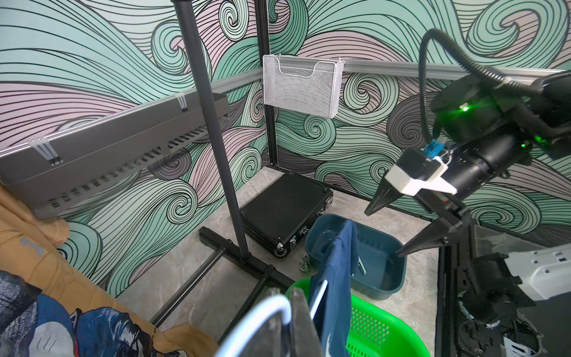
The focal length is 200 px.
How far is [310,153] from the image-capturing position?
0.878 m

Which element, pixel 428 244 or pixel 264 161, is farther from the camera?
pixel 264 161

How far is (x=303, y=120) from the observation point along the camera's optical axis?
814mm

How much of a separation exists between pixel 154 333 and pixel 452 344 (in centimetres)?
61.7

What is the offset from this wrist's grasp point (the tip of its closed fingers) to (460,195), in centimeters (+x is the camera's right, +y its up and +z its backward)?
(24.0, 3.4, -17.3)

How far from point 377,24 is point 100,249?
0.903 m

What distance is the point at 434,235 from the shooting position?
0.265 metres

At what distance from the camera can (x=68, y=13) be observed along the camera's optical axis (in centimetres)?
34.9

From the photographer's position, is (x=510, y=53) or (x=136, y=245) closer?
(x=510, y=53)

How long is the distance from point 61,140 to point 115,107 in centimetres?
12.0

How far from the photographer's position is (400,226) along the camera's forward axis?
0.649 m

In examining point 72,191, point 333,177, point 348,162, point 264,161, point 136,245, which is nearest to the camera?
point 72,191

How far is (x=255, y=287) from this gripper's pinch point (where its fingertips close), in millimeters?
464

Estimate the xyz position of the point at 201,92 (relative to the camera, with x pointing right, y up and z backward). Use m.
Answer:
(-0.120, 0.126, -0.300)

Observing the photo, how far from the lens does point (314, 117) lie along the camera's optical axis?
779 mm

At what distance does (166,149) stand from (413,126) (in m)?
0.680

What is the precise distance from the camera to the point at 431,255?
22.39 inches

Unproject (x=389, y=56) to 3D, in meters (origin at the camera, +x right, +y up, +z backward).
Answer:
(0.303, 0.329, -0.560)

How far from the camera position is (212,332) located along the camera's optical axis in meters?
0.461

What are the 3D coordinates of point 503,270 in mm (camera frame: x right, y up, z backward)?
(423, -157, -380)

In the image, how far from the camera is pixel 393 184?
0.242 metres

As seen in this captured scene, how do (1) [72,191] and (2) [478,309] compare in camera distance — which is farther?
(2) [478,309]

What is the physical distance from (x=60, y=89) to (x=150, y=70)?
0.170 metres

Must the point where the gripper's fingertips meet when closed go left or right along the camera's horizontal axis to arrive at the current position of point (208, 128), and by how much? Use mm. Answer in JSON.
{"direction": "left", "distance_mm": 121}

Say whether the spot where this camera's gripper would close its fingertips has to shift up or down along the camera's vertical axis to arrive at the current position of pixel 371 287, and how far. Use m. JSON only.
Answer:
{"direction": "down", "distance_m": 0.177}

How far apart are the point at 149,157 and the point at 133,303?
1.277 ft

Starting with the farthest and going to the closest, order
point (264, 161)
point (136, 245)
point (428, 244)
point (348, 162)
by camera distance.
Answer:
point (264, 161) → point (348, 162) → point (136, 245) → point (428, 244)
